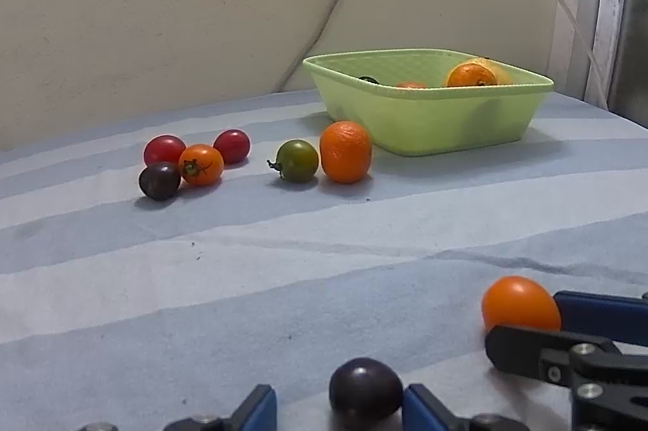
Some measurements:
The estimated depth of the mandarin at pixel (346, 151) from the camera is twenty-seven centimetres.
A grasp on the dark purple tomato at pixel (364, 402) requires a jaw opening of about two centimetres.
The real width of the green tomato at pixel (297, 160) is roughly three centimetres.
